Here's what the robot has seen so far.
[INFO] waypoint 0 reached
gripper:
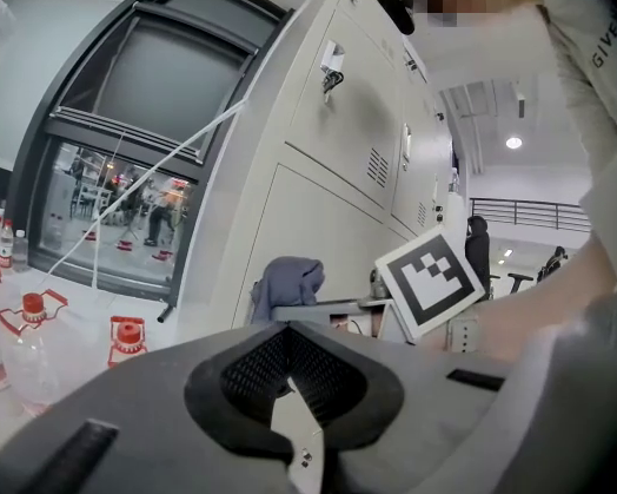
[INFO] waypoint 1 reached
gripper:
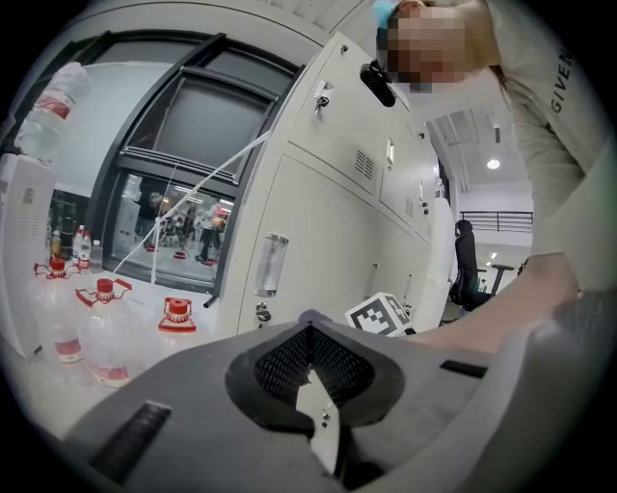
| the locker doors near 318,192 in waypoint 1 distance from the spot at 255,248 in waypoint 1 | 164 millimetres |
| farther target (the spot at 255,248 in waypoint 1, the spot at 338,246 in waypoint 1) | The spot at 338,246 in waypoint 1 |
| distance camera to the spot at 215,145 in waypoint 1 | 721 millimetres |
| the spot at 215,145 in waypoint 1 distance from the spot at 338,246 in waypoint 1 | 1015 millimetres |
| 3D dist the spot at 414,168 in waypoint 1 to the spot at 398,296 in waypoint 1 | 572 millimetres |
